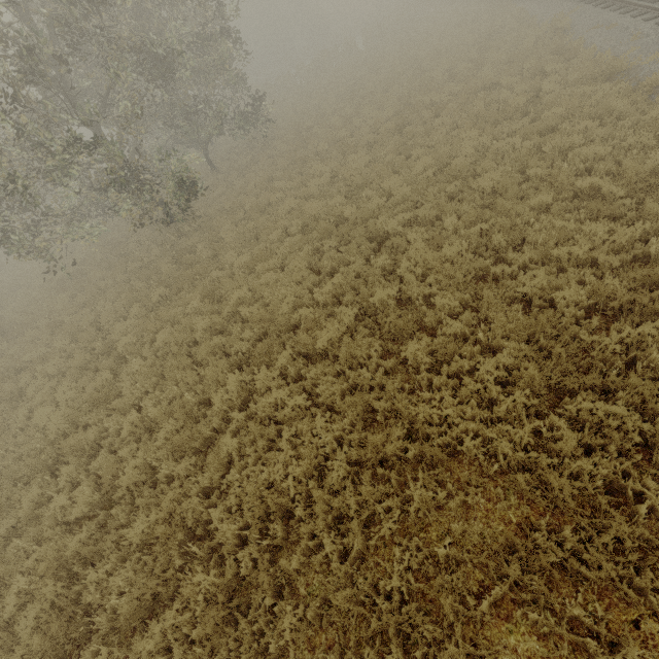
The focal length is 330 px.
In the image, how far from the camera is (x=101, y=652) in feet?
14.8

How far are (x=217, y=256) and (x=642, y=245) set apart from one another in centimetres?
1241

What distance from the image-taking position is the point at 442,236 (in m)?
8.21

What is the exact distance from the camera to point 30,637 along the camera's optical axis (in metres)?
4.94

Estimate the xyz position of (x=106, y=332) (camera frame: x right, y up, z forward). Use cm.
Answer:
(-803, -9, 1187)

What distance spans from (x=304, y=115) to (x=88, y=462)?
24306mm

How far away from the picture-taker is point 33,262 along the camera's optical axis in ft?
72.0

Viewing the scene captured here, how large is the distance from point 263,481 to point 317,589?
1.74m

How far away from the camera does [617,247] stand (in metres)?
6.24

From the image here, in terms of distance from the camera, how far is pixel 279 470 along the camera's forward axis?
5324mm

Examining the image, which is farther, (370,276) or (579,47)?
(579,47)

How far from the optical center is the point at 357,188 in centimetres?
1235

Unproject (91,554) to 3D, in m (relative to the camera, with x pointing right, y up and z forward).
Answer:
(-4.19, -3.95, 5.79)

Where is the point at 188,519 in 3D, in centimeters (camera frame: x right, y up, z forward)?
(-239, -324, 561)

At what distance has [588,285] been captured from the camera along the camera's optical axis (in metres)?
5.88

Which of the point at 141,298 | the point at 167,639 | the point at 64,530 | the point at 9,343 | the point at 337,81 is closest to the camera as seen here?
the point at 167,639

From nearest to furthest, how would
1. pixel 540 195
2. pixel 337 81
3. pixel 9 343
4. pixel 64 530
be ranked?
pixel 64 530 < pixel 540 195 < pixel 9 343 < pixel 337 81

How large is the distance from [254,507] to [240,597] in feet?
3.83

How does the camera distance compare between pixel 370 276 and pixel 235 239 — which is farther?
pixel 235 239

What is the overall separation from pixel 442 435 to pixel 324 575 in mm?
2680

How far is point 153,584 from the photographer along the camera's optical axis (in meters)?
4.80
